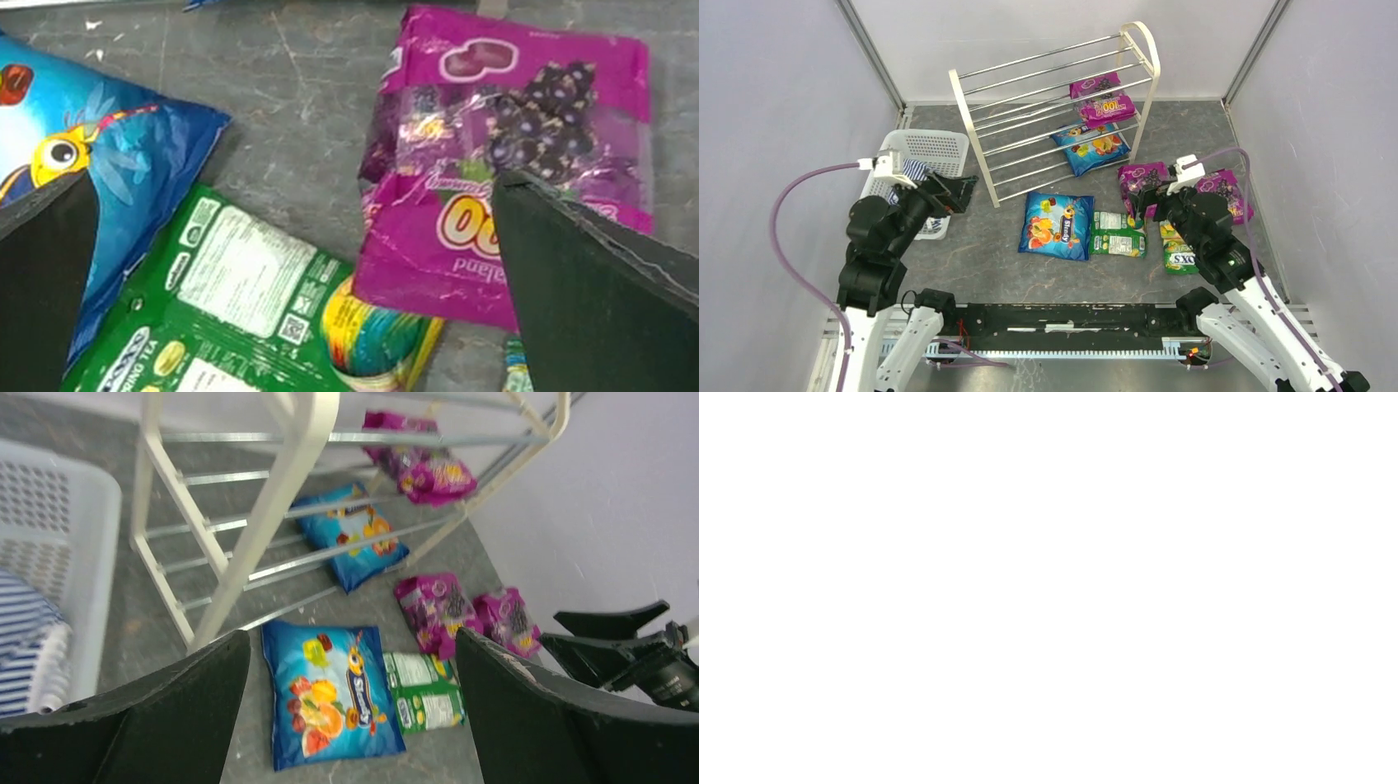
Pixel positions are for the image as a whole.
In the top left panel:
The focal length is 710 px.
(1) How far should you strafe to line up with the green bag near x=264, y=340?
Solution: Left 1.6 centimeters
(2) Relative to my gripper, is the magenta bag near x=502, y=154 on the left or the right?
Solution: Right
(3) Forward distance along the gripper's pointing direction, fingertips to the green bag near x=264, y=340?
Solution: 4.9 centimeters
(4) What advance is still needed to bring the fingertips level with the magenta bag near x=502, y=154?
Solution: 12.0 centimeters
